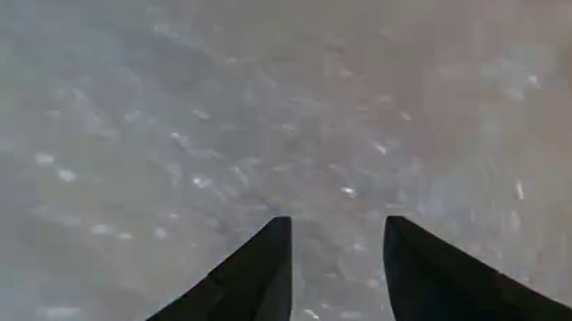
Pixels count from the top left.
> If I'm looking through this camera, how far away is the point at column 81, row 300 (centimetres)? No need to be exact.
18 centimetres
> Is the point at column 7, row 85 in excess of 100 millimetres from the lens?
yep
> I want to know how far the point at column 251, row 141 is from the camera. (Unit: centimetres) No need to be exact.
15 centimetres
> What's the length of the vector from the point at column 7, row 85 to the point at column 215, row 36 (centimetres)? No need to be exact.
7 centimetres
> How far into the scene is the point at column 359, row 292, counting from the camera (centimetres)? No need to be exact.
17 centimetres
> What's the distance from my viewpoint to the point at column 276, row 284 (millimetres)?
76 millimetres
